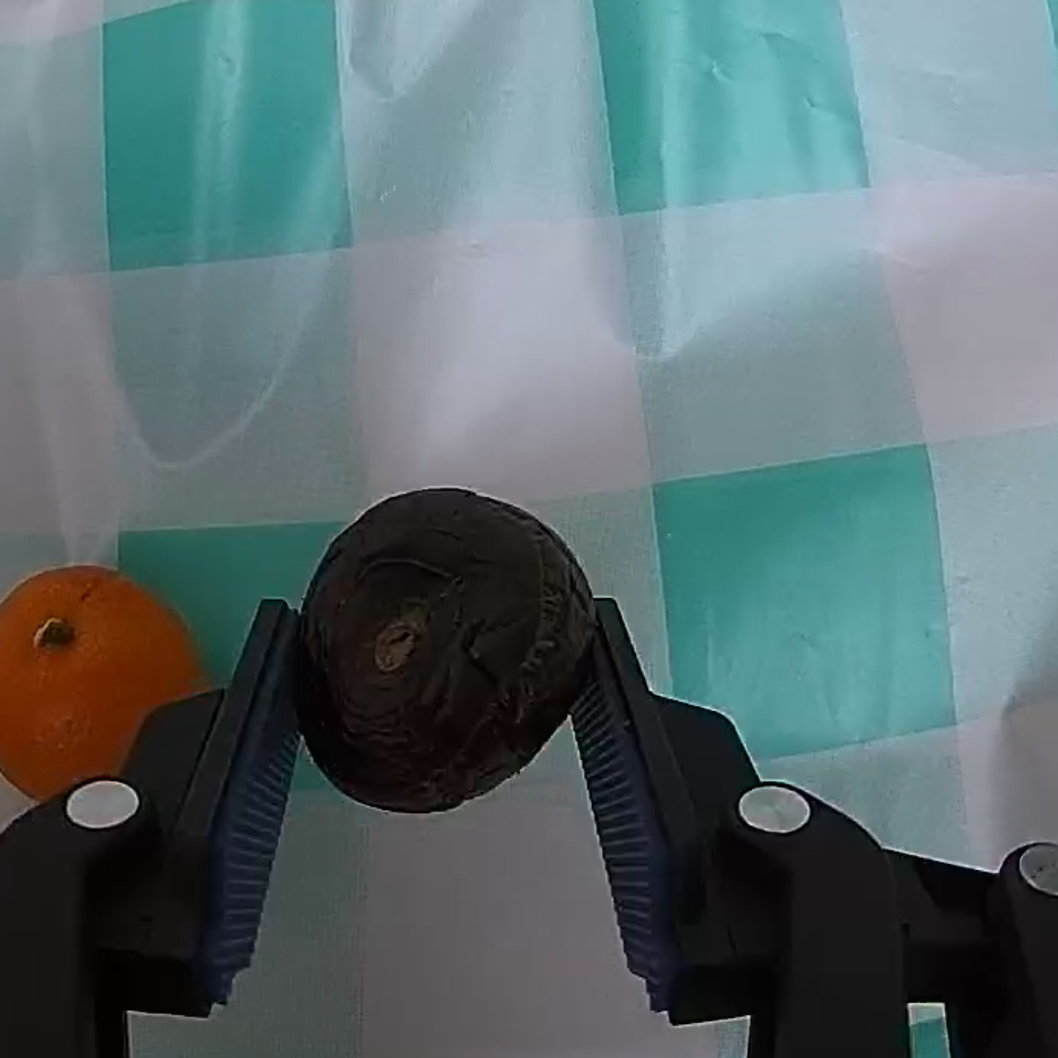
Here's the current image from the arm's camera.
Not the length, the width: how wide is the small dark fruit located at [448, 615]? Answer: Approx. 1.4 in
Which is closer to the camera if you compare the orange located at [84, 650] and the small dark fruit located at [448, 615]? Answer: The small dark fruit
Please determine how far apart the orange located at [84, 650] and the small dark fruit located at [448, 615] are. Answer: Approx. 2.9 in
